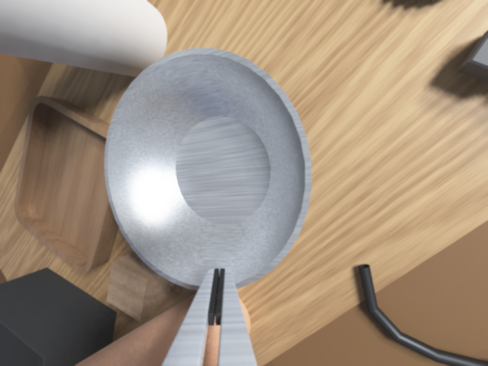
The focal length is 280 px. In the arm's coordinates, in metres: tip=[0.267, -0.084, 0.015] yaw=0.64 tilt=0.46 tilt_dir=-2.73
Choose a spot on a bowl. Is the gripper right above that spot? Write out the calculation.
Bowl: at (207, 167)
Spot straight below the gripper: (239, 257)
Offset right in the image ≈ -0.030 m
Offset up in the image ≈ 0.052 m
Image right, in the arm's axes = (cos(yaw), sin(yaw)) = (cos(0.64), sin(0.64)) = (0.802, 0.597)
Image up, in the arm's axes = (-sin(yaw), cos(yaw)) = (-0.597, 0.802)
Move = offset right × image right + offset up × image up = -0.030 × (0.802, 0.597) + 0.052 × (-0.597, 0.802) = (-0.055, 0.024) m
Target = tip + move = (0.267, -0.084) + (-0.055, 0.024) = (0.212, -0.060) m
Length of the move = √((-0.055)² + 0.024²) = 0.060 m
Lined up (within 0.02 m)? 0.060 ≥ 0.02, so no
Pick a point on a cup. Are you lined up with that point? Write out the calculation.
Cup: at (85, 33)
Spot straight below the gripper: (239, 257)
Offset right in the image ≈ -0.063 m
Offset up in the image ≈ 0.123 m
Image right, in the arm's axes = (cos(yaw), sin(yaw)) = (cos(0.64), sin(0.64)) = (0.802, 0.597)
Image up, in the arm's axes = (-sin(yaw), cos(yaw)) = (-0.597, 0.802)
Move = offset right × image right + offset up × image up = -0.063 × (0.802, 0.597) + 0.123 × (-0.597, 0.802) = (-0.124, 0.061) m
Target = tip + move = (0.267, -0.084) + (-0.124, 0.061) = (0.143, -0.023) m
Length of the move = √((-0.124)² + 0.061²) = 0.138 m
Lined up (within 0.02 m)? 0.138 ≥ 0.02, so no
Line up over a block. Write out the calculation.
Block: at (137, 287)
Spot straight below the gripper: (239, 257)
Offset right in the image ≈ -0.070 m
Offset up in the image ≈ -0.027 m
Image right, in the arm's axes = (cos(yaw), sin(yaw)) = (cos(0.64), sin(0.64)) = (0.802, 0.597)
Image up, in the arm's axes = (-sin(yaw), cos(yaw)) = (-0.597, 0.802)
Move = offset right × image right + offset up × image up = -0.070 × (0.802, 0.597) + (-0.027) × (-0.597, 0.802) = (-0.040, -0.063) m
Target = tip + move = (0.267, -0.084) + (-0.040, -0.063) = (0.227, -0.147) m
Length of the move = √((-0.040)² + (-0.063)²) = 0.075 m
Lined up already (within 0.02 m)? 0.075 ≥ 0.02, so no
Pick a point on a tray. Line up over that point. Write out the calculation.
Tray: at (66, 184)
Spot straight below the gripper: (239, 257)
Offset right in the image ≈ -0.178 m
Offset up in the image ≈ 0.038 m
Image right, in the arm's axes = (cos(yaw), sin(yaw)) = (cos(0.64), sin(0.64)) = (0.802, 0.597)
Image up, in the arm's axes = (-sin(yaw), cos(yaw)) = (-0.597, 0.802)
Move = offset right × image right + offset up × image up = -0.178 × (0.802, 0.597) + 0.038 × (-0.597, 0.802) = (-0.165, -0.076) m
Target = tip + move = (0.267, -0.084) + (-0.165, -0.076) = (0.102, -0.160) m
Length of the move = √((-0.165)² + (-0.076)²) = 0.182 m
Lined up already (within 0.02 m)? 0.182 ≥ 0.02, so no
